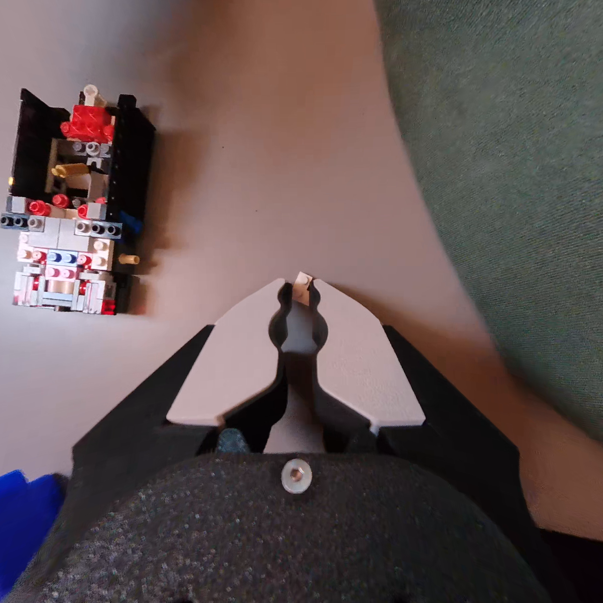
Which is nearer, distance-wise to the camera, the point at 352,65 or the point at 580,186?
the point at 580,186

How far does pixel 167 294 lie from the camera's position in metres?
0.15

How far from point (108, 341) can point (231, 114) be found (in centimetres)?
15.5

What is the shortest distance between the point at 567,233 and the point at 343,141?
117 millimetres

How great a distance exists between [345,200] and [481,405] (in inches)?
5.43

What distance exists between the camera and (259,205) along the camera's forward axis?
151 mm

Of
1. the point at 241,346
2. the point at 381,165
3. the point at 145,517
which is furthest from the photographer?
the point at 381,165

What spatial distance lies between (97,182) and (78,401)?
5.02 inches

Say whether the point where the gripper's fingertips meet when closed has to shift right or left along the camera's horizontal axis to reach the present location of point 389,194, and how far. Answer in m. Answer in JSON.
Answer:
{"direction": "right", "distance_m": 0.053}

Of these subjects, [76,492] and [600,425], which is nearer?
[76,492]

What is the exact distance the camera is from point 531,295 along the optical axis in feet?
0.36

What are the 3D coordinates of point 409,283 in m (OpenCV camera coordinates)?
(0.062, -0.010, 0.145)

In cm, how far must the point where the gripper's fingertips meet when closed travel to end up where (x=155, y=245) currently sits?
9.0

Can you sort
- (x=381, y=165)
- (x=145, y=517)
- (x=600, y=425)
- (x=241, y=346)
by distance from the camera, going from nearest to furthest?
(x=145, y=517) → (x=241, y=346) → (x=600, y=425) → (x=381, y=165)

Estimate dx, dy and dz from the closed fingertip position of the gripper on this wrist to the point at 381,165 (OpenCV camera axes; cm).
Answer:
(4.8, -7.1, 0.6)

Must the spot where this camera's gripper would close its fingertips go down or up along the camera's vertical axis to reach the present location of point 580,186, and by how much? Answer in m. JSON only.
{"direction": "up", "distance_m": 0.030}

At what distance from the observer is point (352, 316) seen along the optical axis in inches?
3.90

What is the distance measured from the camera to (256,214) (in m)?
0.15

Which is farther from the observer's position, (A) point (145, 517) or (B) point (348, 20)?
(B) point (348, 20)

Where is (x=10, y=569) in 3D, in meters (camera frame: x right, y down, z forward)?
(-0.115, 0.106, 0.100)

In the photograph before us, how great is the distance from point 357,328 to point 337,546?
0.06m

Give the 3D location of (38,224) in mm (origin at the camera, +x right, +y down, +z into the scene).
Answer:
(-134, -39, 129)

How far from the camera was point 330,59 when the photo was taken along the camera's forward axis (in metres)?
0.15

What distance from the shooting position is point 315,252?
14.8 cm

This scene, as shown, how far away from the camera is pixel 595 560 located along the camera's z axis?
0.408 feet

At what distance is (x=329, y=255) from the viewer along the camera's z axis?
148mm

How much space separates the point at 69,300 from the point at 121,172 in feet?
0.24
